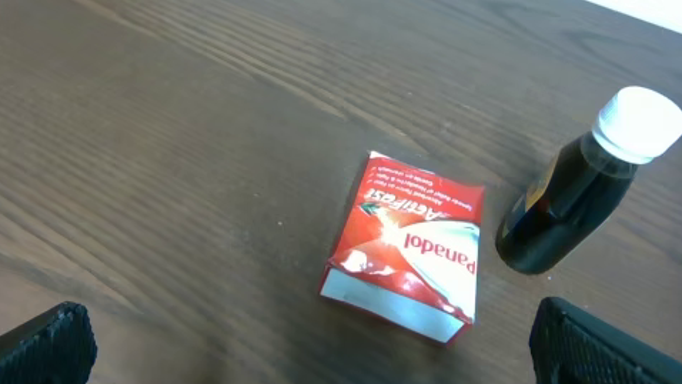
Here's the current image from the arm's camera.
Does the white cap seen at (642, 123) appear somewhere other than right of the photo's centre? no
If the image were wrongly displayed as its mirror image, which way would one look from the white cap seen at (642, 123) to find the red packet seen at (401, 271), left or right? right
